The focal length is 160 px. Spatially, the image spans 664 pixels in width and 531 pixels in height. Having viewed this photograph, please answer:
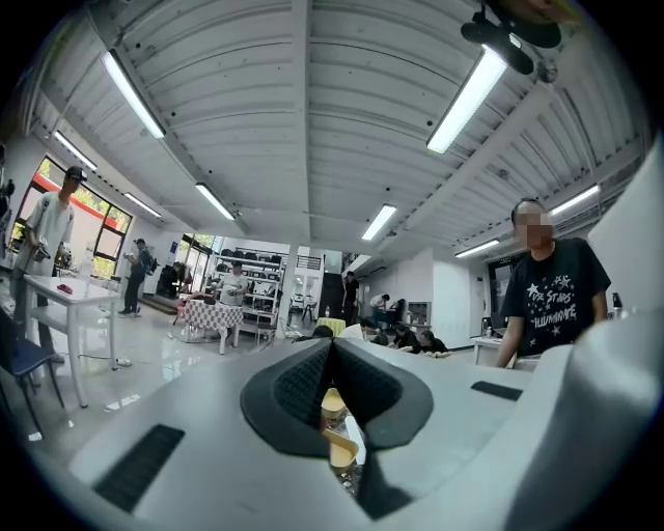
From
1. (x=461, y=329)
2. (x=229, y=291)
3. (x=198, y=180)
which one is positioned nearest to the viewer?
(x=198, y=180)

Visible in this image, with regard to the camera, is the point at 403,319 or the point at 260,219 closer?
the point at 260,219

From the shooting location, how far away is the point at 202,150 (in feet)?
5.270

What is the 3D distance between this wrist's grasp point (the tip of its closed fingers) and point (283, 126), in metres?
2.130

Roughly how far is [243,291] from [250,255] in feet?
4.200

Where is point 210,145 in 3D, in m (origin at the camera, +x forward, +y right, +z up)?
(1.545, -1.665, 1.648)

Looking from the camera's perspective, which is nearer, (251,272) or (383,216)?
(383,216)

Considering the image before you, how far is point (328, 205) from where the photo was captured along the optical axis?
2.908 m

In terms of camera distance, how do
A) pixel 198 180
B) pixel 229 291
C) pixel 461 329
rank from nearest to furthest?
pixel 198 180 < pixel 229 291 < pixel 461 329

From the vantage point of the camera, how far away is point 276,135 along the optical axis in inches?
59.70

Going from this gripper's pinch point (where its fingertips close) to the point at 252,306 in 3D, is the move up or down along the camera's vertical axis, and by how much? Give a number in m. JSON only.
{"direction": "down", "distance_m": 1.032}

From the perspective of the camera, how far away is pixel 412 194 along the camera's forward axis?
2260 mm

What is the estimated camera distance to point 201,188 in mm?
1920

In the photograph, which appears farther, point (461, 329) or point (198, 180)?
point (461, 329)

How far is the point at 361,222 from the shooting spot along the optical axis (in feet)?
10.147

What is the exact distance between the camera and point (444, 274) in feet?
11.792

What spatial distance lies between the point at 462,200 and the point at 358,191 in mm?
1810

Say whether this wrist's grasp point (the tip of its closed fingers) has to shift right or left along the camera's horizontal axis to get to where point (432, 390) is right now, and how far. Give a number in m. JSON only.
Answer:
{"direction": "right", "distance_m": 0.032}

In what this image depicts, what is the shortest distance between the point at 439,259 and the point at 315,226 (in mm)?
3389

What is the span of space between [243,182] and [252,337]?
10.650 ft

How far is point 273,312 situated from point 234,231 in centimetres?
262.9

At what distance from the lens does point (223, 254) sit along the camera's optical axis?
377.9 centimetres

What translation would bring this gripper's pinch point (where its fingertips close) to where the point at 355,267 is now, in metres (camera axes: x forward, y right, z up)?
(4.618, 0.785, -0.059)

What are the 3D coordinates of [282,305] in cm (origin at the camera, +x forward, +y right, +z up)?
(385.8, -120.3, -108.7)

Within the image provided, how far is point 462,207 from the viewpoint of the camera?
2230 millimetres

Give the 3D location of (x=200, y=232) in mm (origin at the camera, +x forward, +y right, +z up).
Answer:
(3947, -3937, 938)

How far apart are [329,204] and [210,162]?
2.196 m
